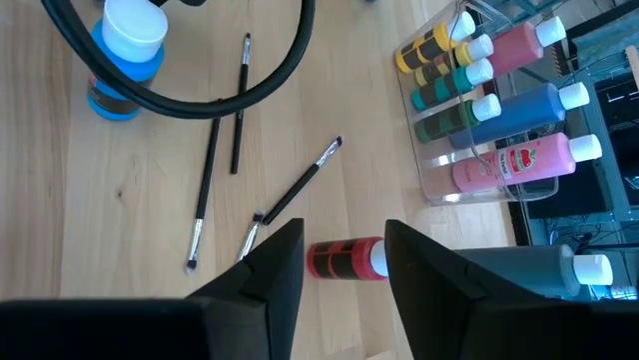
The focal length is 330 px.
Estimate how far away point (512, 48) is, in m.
0.403
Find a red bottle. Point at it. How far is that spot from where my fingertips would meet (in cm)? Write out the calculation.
Where the fingertips would meet: at (349, 233), depth ≈ 10.9 cm
Red bottle: at (344, 260), depth ≈ 25.8 cm
Forward = object depth − fingertip depth = 25.8 − 10.9 = 14.9 cm
Right of the fingertips ≈ 1.1 cm
Down from the fingertips ≈ 4.7 cm
Straight-line distance = √(forward² + right² + down²) = √(14.9² + 1.1² + 4.7²) = 15.7 cm
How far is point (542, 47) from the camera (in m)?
0.396
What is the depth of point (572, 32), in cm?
321.4
